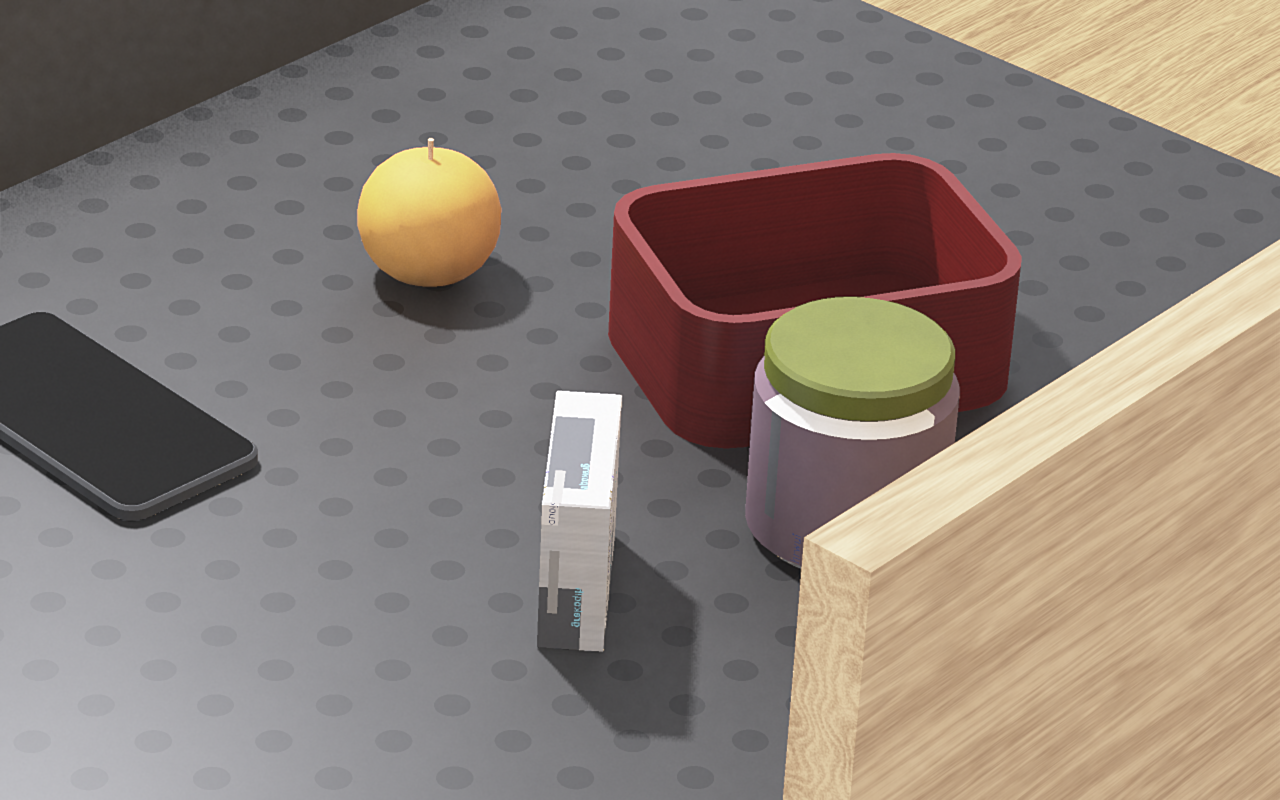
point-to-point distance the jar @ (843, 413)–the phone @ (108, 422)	0.34 m
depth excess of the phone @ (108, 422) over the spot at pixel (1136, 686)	0.70 m
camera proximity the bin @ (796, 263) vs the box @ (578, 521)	The box
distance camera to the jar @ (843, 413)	1.63 m
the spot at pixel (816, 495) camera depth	1.65 m
